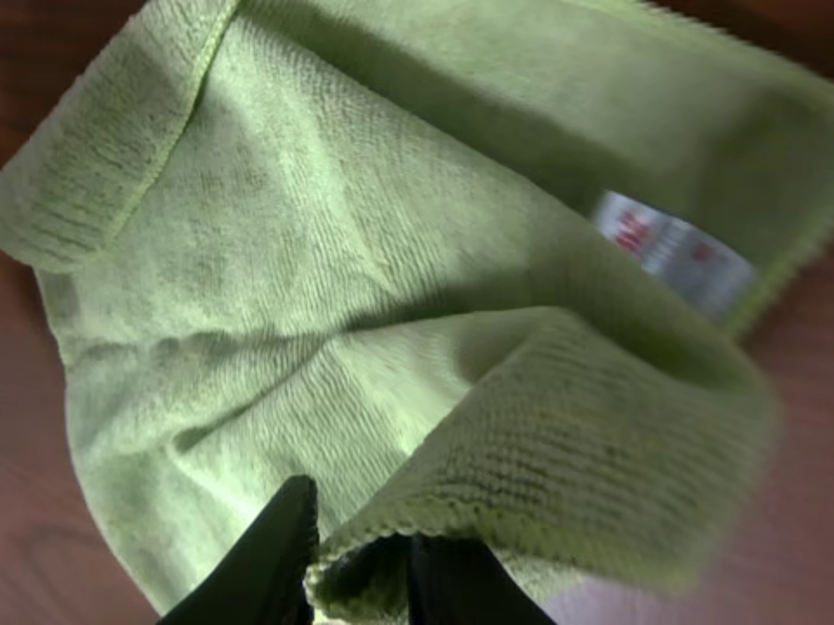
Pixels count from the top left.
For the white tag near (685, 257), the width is 1.3 centimeters.
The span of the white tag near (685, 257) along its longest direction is 3.6 centimeters.
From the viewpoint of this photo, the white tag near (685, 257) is 12.6 centimeters away.
